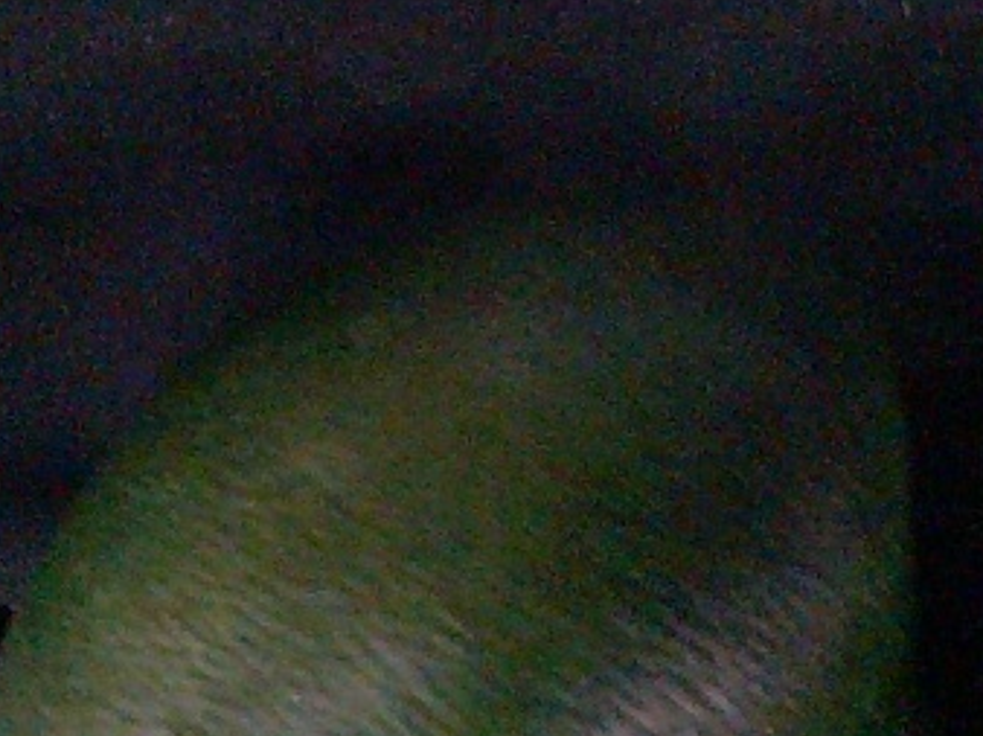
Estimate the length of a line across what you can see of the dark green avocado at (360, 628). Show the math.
Physical size ≈ 5.9 cm
Edge pixels: (13, 628), (911, 628)
Apparent size = 911 - 13 = 898 px
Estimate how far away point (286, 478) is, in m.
0.068
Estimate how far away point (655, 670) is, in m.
0.065
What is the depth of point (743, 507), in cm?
6.8
